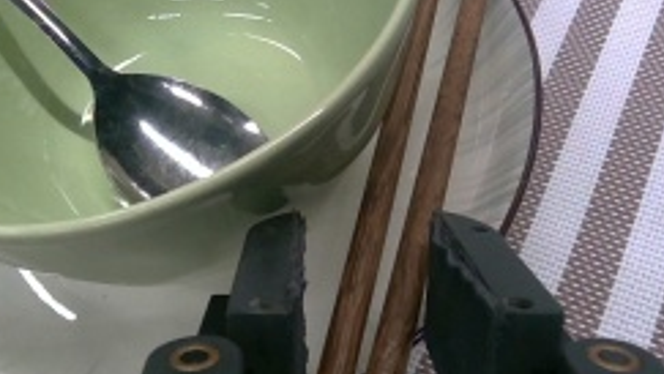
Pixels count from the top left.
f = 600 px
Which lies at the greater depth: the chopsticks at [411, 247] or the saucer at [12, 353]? That's the saucer.
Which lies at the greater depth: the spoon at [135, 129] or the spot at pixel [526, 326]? That's the spoon at [135, 129].
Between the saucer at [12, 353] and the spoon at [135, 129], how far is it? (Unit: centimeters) Around 5.8 cm, point to point.
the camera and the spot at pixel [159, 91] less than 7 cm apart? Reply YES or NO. NO.
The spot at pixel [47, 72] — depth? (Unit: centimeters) The spot at pixel [47, 72] sits about 16.7 cm away.
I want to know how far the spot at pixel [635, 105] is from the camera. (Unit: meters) Maybe 0.170 m.
